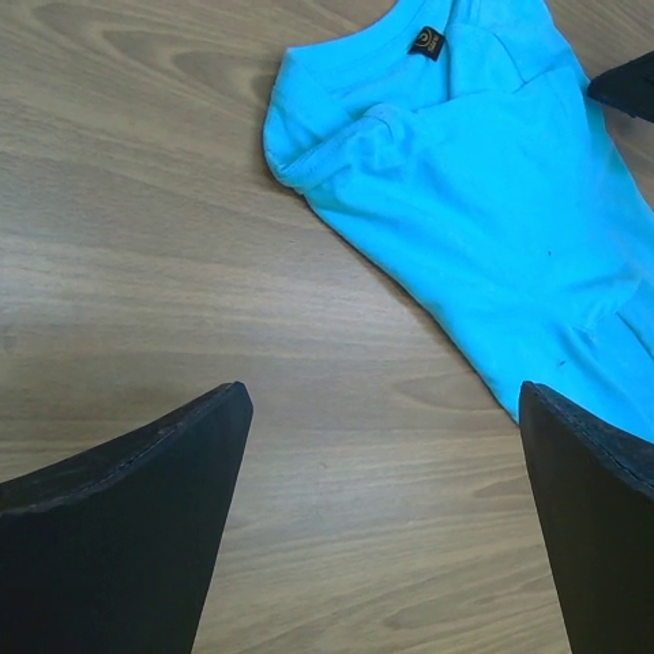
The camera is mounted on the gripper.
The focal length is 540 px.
Q1. Panning which way, left or right, would carry the t-shirt at (x=438, y=132) out of view before it ever reaches the centre?
A1. Left

Q2. Would a person facing the camera need to reach to their left to get the t-shirt at (x=438, y=132)?
A2. Yes

